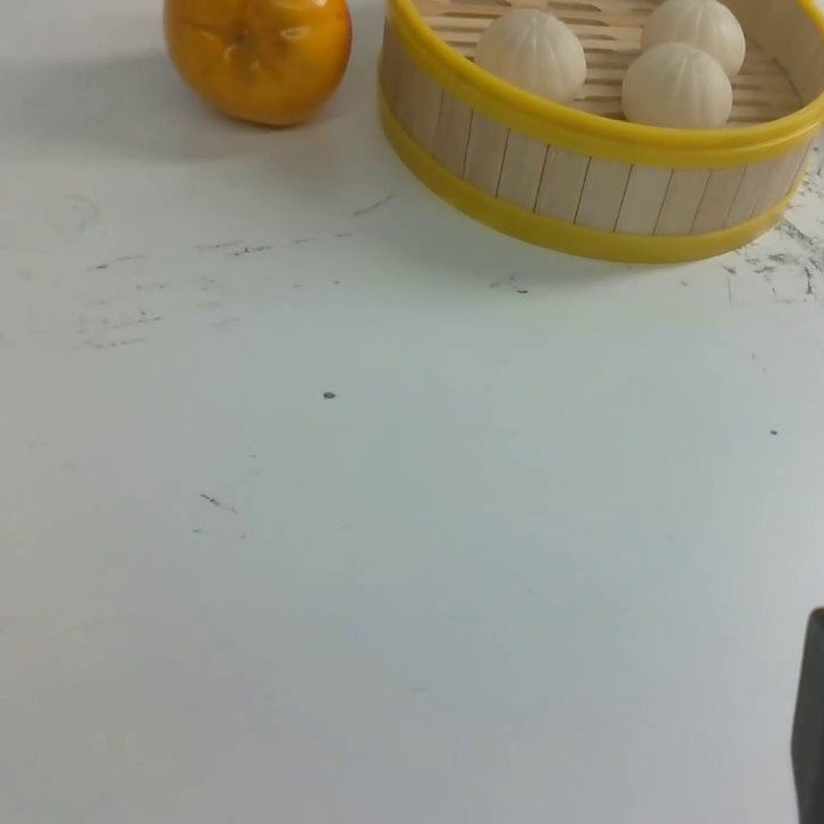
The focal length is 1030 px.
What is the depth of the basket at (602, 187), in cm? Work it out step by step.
Actual size ~ 20.0 cm
Edges: (385, 131), (818, 131)
Size in the image = 818 - 385 = 433 px
Depth = focal length * actual size / size in the image = 1030 * 20.0 / 433 = 47.6 cm
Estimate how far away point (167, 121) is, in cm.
47.7
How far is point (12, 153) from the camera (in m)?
0.442
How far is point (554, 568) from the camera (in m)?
0.355
